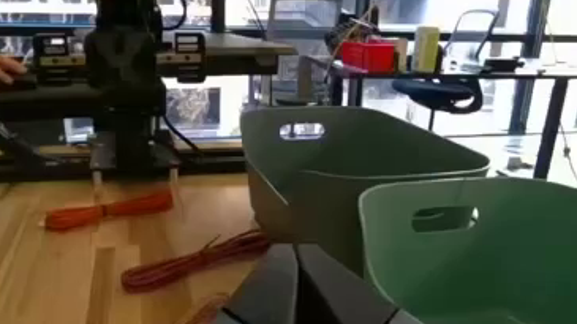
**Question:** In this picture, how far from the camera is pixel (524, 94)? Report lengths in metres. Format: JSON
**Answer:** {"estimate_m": 4.159}

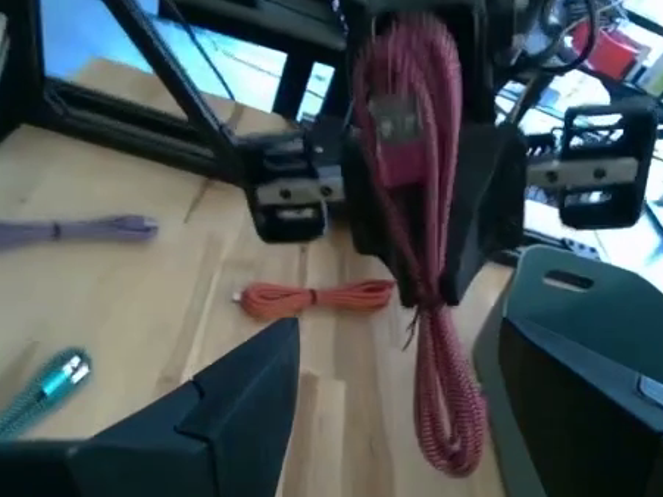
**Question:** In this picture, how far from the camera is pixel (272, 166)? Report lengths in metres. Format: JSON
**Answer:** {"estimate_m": 0.222}

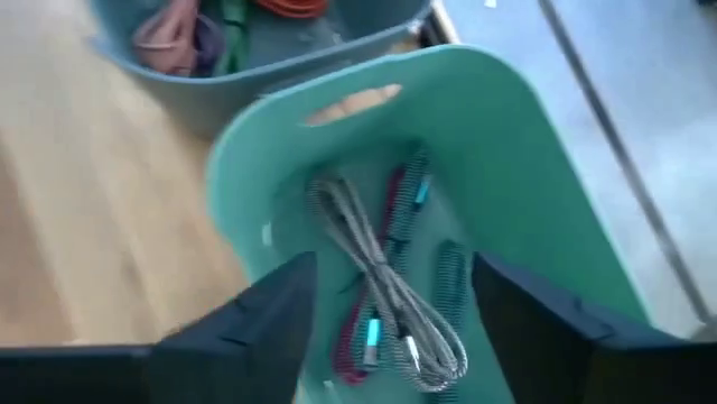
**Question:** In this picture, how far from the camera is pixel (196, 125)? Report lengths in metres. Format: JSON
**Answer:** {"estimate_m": 0.229}

